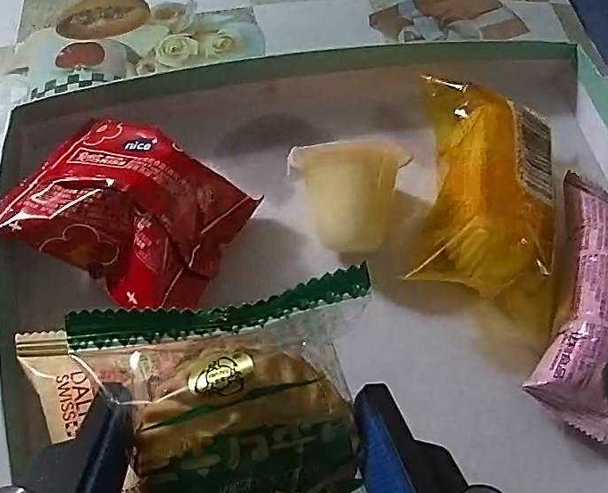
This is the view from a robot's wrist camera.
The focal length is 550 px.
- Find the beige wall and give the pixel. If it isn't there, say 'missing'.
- missing
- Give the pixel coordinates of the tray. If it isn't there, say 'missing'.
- (478, 447)
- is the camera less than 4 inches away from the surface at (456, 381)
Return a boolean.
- false
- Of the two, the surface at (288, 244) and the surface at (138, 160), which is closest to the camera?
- the surface at (138, 160)
